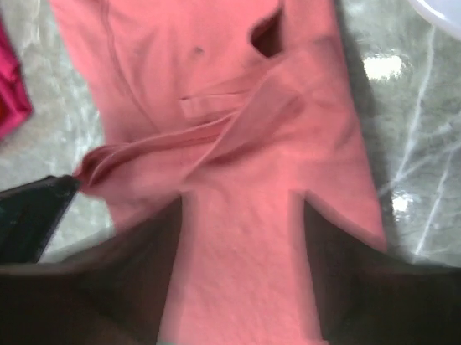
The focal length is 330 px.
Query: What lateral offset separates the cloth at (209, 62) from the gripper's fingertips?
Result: Left by 2.6 centimetres
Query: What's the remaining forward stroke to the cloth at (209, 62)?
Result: 11.7 centimetres
